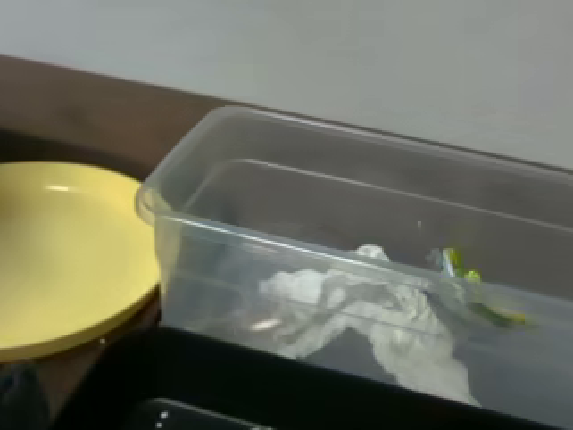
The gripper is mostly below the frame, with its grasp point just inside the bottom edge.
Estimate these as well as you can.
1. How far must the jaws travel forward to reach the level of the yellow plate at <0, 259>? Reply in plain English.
Counting only the direction the gripper points, the yellow plate at <0, 259> is ahead of the jaw tips by 23.1 cm.
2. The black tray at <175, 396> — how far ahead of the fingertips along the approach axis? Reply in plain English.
The forward distance from the fingertips along the approach axis to the black tray at <175, 396> is 14.4 cm.
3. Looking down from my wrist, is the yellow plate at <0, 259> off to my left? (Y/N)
Y
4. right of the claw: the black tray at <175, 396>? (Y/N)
N
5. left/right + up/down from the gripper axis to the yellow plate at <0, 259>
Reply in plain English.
The alignment correction needed for the yellow plate at <0, 259> in the tool frame is 19.7 cm to the left and 11.0 cm down.
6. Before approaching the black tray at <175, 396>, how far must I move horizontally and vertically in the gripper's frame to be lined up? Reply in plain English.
In the end effector's frame, pointing the fingers straight at the black tray at <175, 396> calls for a shift of 7.1 cm to the left and 13.5 cm down.
